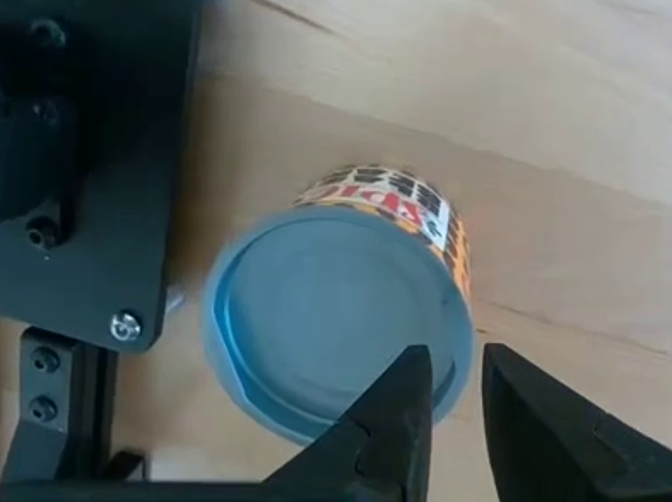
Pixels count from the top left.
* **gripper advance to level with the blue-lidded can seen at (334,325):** 0.9 inches
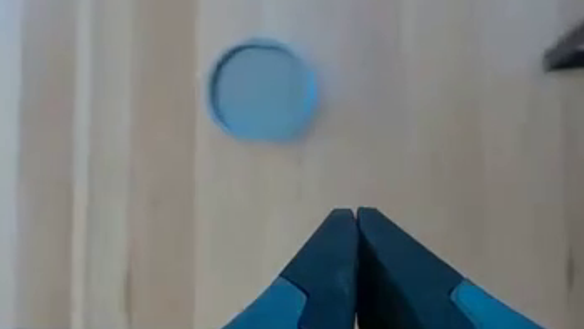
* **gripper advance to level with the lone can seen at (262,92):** 9.3 inches
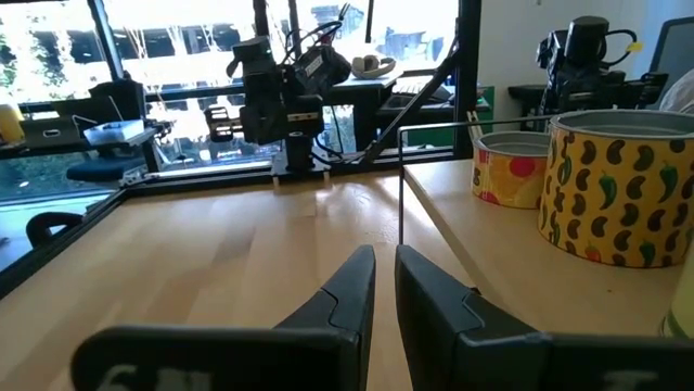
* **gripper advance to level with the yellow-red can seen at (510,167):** 4.4 inches
